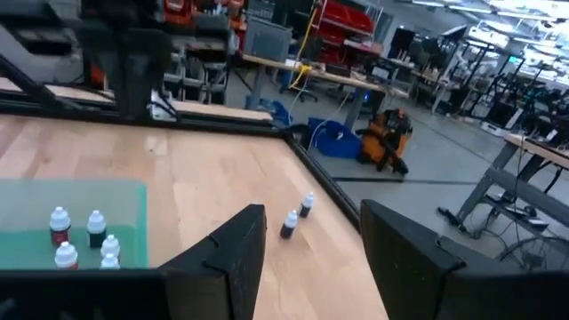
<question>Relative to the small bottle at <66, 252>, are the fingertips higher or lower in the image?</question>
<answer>higher</answer>
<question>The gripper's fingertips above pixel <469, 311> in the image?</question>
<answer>yes</answer>
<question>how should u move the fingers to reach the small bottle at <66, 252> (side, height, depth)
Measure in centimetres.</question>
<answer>22.8 to the left, then 12.7 down, then 13.4 forward</answer>
